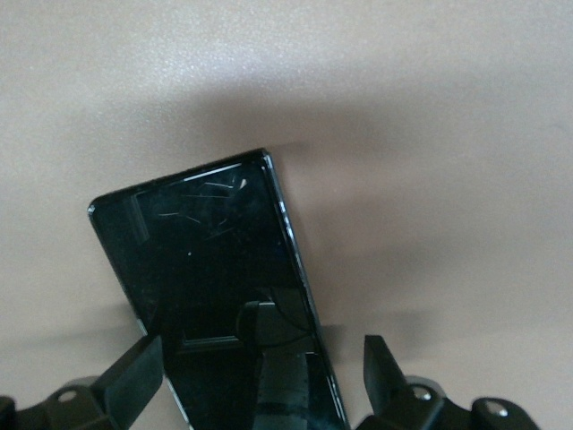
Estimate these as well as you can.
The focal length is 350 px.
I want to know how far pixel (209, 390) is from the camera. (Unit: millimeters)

152

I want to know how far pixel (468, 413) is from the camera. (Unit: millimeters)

101

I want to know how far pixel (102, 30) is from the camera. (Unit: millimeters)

119

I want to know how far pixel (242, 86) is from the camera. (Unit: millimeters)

126

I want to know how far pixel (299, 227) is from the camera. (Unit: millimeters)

144

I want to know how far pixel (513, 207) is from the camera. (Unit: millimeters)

143

